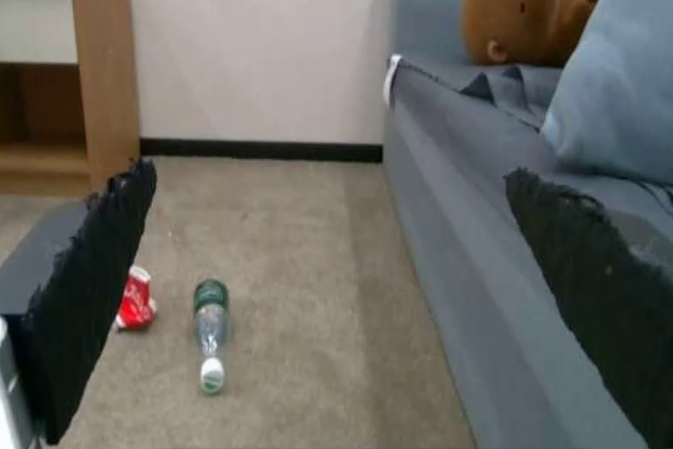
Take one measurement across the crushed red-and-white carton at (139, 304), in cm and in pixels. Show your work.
Real size: about 8.7 cm
Opposite edges: (132, 329), (148, 274)
Size in the image = sqrt((148 - 132)^2 + (329 - 274)^2) = 57 px
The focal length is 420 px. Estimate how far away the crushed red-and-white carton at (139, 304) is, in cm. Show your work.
Depth = focal length * real size / size in the image = 420 * 8.7 / 57 = 64.1 cm
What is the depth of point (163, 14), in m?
1.363
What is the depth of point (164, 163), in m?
1.382
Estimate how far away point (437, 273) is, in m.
0.619
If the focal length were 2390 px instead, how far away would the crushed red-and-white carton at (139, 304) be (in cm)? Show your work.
Depth = focal length * real size / size in the image = 2390 * 8.7 / 57 = 364.8 cm
